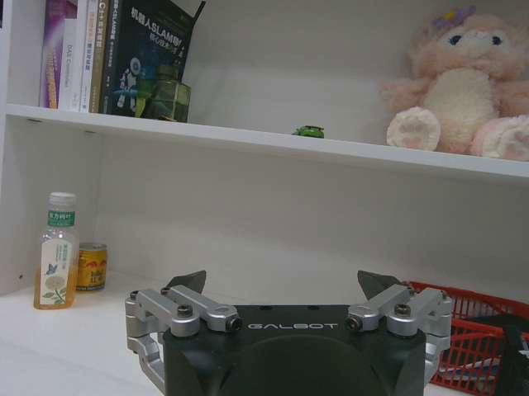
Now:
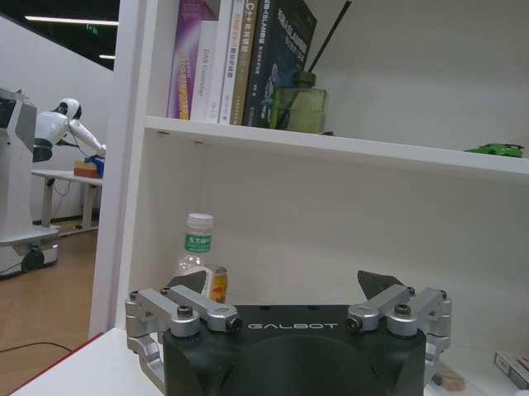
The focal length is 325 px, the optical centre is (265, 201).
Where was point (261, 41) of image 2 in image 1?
[112, 37]
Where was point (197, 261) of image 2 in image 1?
[60, 235]
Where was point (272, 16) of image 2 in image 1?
[121, 15]
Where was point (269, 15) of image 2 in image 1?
[118, 13]
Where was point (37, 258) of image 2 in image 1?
hidden
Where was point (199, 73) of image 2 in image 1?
[64, 67]
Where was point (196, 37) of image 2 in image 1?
[60, 34]
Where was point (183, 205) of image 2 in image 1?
[74, 189]
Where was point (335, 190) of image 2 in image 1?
[214, 175]
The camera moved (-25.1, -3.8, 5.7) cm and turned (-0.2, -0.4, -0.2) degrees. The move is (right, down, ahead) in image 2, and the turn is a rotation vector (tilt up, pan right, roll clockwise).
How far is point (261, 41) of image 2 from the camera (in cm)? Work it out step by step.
In image 1: (112, 37)
Lens distortion: small
Without the rotation = (112, 37) rotated by (0.2, 0.4, 0.2) degrees = (115, 36)
Shift in x = 115 − 261 = -146 px
Pixels from centre = 115 − 265 = -150 px
Depth = (focal length × move right − pixels from centre × move ahead) / shift = (325 × (-25.1) − (-150) × 5.7) / (-146) = (-8157.5 − (-855)) / (-146) = -7302.5 / (-146) = 50.0 cm
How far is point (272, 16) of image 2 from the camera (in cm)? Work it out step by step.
In image 1: (121, 15)
Lens distortion: small
Without the rotation = (121, 15) rotated by (0.2, 0.4, 0.2) degrees = (124, 14)
Shift in x = 124 − 272 = -148 px
Pixels from centre = 124 − 265 = -141 px
Depth = (focal length × move right − pixels from centre × move ahead) / shift = (325 × (-25.1) − (-141) × 5.7) / (-148) = (-8157.5 − (-803.7)) / (-148) = -7353.8 / (-148) = 49.7 cm
